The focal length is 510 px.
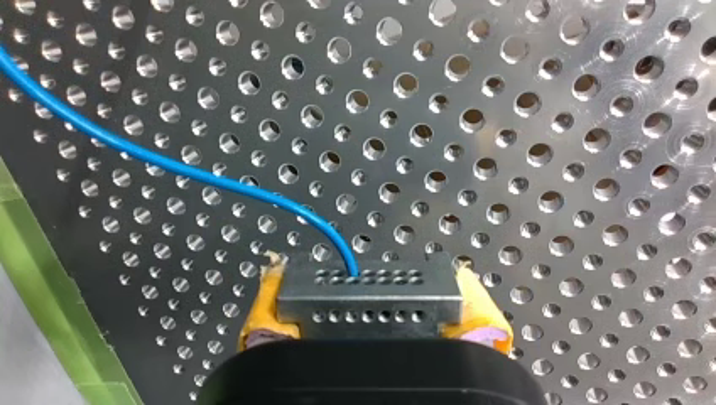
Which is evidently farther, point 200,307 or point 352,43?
point 200,307

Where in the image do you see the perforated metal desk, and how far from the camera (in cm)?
[507,127], 19.1 cm

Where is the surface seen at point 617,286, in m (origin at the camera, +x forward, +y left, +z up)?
(0.210, -0.106, -0.029)

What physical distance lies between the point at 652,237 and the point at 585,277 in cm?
3.0

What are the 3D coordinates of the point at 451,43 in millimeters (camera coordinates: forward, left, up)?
(183, -33, 62)

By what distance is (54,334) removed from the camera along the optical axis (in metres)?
0.30

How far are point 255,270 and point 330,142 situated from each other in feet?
0.26

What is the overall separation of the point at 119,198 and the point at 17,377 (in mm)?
178

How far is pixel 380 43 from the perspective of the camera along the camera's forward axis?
0.19 meters

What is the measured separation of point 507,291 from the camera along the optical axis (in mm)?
221

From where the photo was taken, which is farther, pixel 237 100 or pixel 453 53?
pixel 237 100

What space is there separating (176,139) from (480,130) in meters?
0.13

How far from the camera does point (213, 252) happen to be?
9.67 inches

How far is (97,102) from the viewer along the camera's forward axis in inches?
8.80

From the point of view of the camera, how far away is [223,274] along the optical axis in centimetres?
25.0

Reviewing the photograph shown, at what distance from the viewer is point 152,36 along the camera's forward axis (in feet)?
0.68

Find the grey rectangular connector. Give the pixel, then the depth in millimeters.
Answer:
[368,292], 111 millimeters

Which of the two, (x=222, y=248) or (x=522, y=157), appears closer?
(x=522, y=157)

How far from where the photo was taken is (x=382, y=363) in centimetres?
8.3
